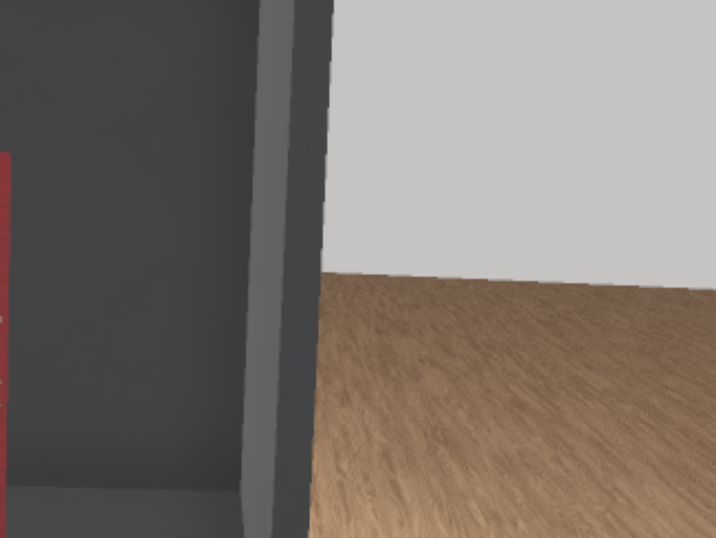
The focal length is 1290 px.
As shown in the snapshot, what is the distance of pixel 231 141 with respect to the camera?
1.916ft

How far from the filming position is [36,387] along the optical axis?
58.4cm

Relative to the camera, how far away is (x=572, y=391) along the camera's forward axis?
8.181 feet

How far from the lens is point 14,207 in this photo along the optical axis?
1.889ft
